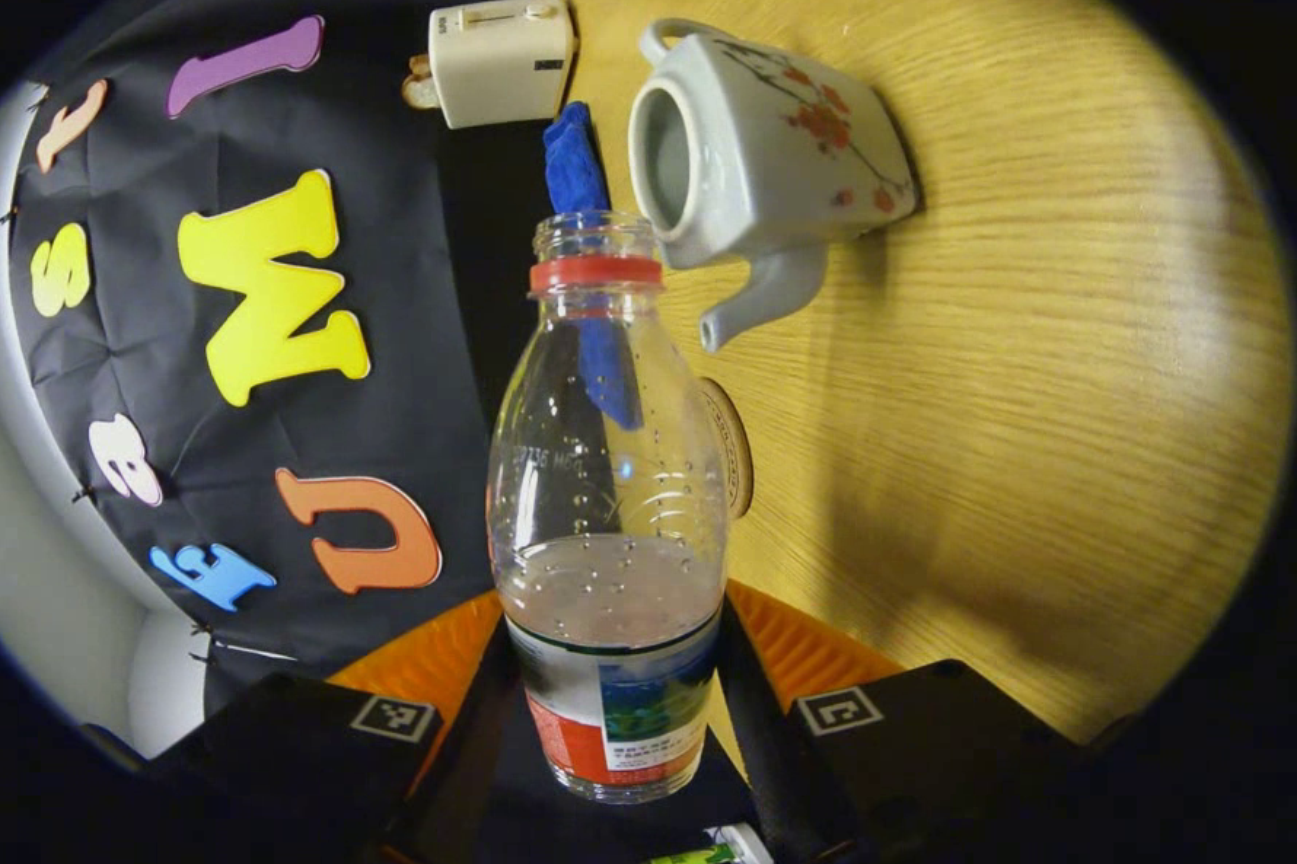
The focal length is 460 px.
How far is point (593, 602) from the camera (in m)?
0.089
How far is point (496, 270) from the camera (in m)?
0.586
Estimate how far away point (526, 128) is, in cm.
53.9
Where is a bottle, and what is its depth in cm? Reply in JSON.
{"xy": [606, 491], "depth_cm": 9.0}
